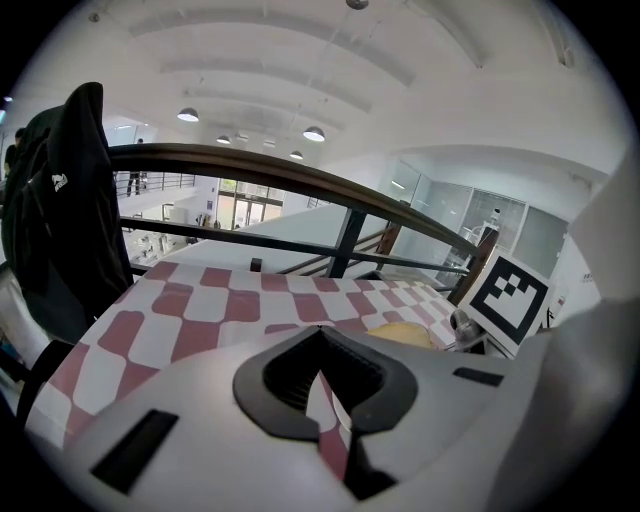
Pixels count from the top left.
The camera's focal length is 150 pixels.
Estimate the distance from the camera to pixel (268, 200).
1. 20.0 ft 2. 12.8 ft 3. 31.3 ft 4. 8.2 ft
1. 20.0 ft
For this photo, is pixel (251, 268) or pixel (226, 226) closer to the camera?
1. pixel (251, 268) 2. pixel (226, 226)
1. pixel (251, 268)
For this photo, is pixel (316, 119) or pixel (248, 208) closer to the camera?
1. pixel (316, 119) 2. pixel (248, 208)
1. pixel (316, 119)
